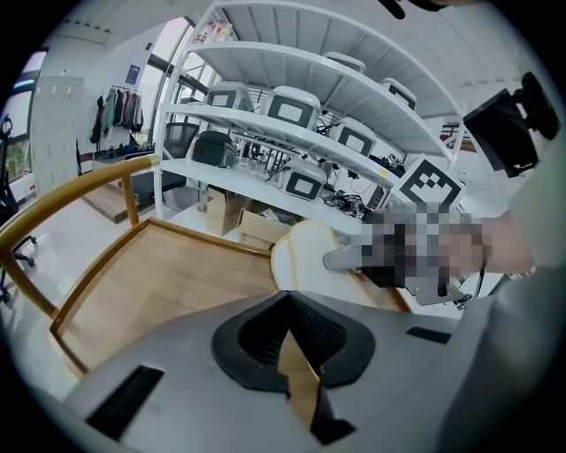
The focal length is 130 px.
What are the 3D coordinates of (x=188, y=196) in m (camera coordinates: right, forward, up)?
(-1.137, 1.332, 0.341)

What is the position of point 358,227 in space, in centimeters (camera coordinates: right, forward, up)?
(51.0, 88.8, -1.1)

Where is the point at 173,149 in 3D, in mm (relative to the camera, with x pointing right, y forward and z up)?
(-1051, 920, 718)

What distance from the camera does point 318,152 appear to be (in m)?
1.054

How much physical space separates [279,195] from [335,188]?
490.5cm

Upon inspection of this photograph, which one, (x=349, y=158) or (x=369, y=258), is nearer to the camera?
(x=369, y=258)

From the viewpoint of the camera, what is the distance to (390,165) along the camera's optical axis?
0.829 meters

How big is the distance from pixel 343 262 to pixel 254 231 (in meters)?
0.758

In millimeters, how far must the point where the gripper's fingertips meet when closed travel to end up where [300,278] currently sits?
89

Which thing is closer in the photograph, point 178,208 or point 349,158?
point 349,158

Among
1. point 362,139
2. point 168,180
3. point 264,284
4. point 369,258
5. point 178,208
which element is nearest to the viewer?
point 369,258

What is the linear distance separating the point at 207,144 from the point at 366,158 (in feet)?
3.489

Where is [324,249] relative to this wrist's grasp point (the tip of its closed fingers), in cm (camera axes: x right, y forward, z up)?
(5.1, 9.7, 1.7)

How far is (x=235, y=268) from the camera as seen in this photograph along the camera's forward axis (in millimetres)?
224

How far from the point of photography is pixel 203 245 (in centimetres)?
23.8

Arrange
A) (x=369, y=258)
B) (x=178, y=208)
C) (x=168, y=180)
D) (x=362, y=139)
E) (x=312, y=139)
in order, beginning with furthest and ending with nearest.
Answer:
(x=178, y=208) → (x=168, y=180) → (x=362, y=139) → (x=312, y=139) → (x=369, y=258)

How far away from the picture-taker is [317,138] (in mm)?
577

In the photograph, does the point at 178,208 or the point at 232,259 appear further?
the point at 178,208

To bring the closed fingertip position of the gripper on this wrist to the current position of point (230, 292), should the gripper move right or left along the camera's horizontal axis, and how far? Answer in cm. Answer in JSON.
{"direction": "left", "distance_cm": 9.5}

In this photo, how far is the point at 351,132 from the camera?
694 mm

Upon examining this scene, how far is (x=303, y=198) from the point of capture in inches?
36.97

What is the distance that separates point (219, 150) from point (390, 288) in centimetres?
120.8

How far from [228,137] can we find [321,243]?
1.075 meters

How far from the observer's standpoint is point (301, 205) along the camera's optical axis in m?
0.823

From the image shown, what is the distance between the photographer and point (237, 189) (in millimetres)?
718

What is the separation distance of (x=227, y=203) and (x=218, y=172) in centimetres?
23.4

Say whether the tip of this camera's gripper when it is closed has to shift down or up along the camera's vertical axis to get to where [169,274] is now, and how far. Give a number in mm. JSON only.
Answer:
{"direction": "down", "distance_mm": 23}
